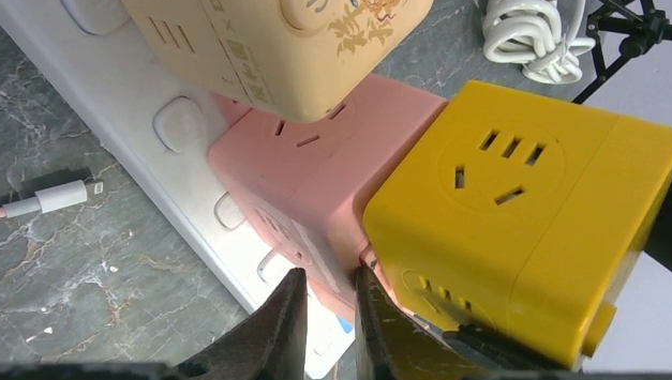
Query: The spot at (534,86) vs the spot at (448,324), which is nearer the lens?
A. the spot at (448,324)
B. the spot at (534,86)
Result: A
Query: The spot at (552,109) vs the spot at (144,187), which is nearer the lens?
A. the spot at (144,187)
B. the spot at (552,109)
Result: B
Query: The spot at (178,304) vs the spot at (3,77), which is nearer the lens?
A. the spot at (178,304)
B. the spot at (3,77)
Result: B
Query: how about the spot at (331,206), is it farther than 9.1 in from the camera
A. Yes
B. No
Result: B
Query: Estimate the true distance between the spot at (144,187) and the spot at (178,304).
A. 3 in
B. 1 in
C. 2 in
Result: A
